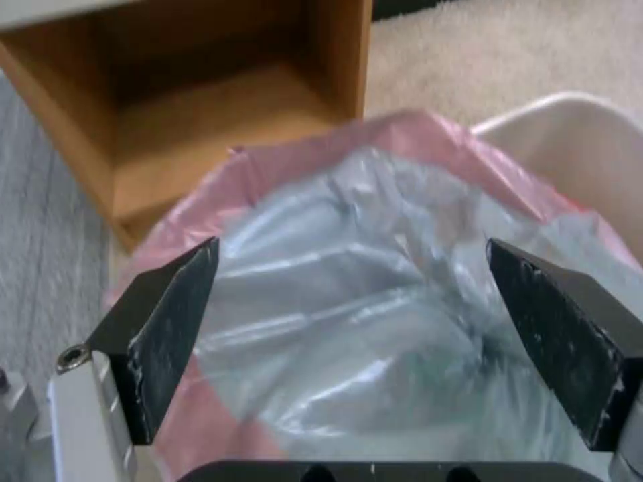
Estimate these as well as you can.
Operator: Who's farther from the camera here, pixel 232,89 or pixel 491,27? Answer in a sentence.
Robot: That's pixel 491,27.
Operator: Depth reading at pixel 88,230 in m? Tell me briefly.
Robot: Estimated at 0.535m.
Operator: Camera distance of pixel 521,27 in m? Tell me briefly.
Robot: About 0.821m.
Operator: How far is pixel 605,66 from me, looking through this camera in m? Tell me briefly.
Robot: 0.745m.
